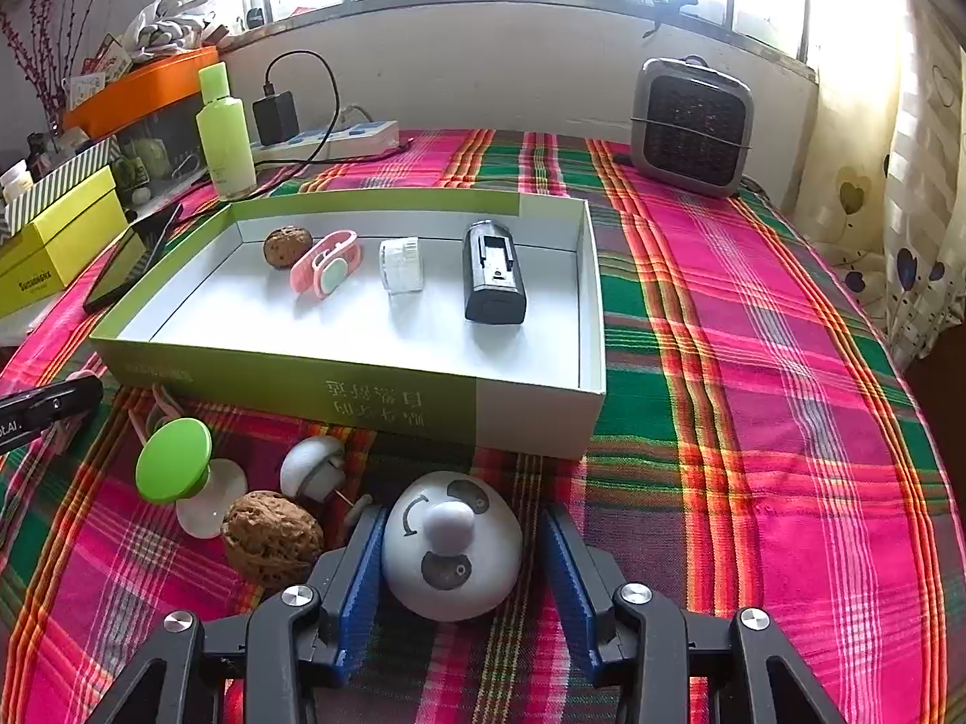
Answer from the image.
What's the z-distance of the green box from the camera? 127 mm
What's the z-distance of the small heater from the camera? 265 mm
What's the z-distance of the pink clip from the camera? 197 mm
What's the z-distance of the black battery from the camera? 171 mm
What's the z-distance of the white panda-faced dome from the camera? 99 mm
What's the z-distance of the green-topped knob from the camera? 110 mm
